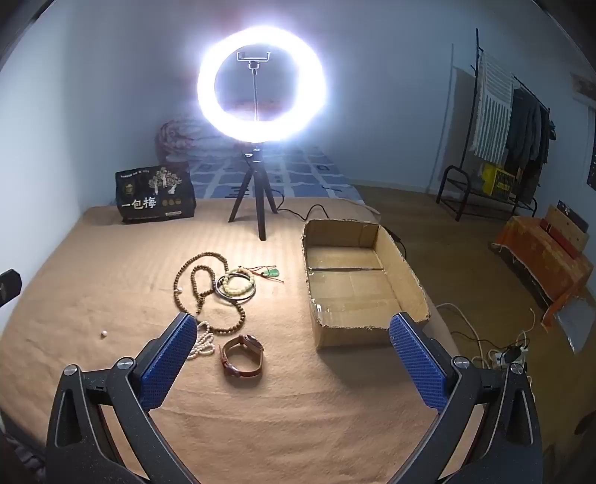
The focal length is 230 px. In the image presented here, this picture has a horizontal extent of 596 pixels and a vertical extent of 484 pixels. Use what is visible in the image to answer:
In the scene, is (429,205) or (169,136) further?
(429,205)

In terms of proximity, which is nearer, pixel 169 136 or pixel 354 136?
pixel 169 136

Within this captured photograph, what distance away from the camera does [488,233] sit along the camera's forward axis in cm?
135.7

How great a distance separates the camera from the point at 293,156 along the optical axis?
1.242m

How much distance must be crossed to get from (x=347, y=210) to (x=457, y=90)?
6.374 ft

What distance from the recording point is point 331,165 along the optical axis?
3.760 ft

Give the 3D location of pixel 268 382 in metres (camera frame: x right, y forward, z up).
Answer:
(-0.031, 0.253, -0.171)

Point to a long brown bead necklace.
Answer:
[201, 282]

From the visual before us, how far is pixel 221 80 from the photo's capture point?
369mm

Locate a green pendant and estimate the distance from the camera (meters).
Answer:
(273, 273), 0.422 meters

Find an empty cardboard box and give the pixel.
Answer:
(350, 337)

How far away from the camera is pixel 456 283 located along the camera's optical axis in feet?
2.904

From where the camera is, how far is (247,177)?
0.511m

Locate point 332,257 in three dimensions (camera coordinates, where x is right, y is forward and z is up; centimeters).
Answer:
(7.8, 45.8, -2.1)

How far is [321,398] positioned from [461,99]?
94.58 inches

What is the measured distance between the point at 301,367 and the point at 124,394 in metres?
0.263

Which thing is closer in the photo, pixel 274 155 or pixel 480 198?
pixel 274 155

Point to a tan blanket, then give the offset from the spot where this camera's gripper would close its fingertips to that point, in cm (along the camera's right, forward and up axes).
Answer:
(298, 409), offset (0.5, 9.6, -15.8)

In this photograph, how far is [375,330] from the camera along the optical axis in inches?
10.13

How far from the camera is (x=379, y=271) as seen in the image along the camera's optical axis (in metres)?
0.430

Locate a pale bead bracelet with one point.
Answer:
[236,285]

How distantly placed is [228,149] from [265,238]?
0.858m

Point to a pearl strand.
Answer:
[203,344]
